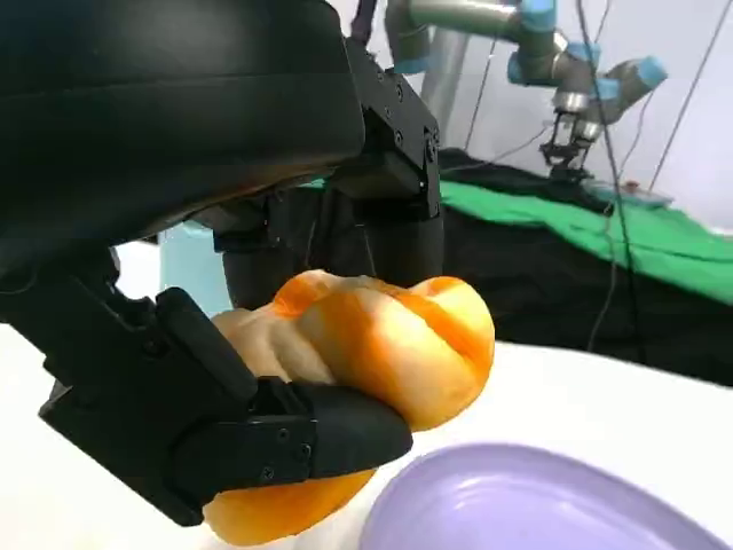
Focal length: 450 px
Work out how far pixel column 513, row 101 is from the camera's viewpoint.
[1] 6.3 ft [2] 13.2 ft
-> [1] 6.3 ft
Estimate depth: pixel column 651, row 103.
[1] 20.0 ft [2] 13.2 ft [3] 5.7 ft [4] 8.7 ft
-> [3] 5.7 ft
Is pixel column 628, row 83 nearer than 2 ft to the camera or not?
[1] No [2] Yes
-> [1] No
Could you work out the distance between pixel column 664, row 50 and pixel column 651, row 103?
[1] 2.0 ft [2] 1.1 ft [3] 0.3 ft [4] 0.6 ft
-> [4] 0.6 ft
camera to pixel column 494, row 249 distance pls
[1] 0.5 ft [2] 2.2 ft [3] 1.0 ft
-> [2] 2.2 ft
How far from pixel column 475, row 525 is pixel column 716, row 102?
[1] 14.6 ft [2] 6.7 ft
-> [2] 6.7 ft
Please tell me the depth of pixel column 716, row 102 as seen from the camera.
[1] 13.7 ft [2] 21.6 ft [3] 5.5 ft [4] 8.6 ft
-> [3] 5.5 ft
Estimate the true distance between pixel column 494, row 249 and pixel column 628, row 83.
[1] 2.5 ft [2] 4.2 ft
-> [1] 2.5 ft
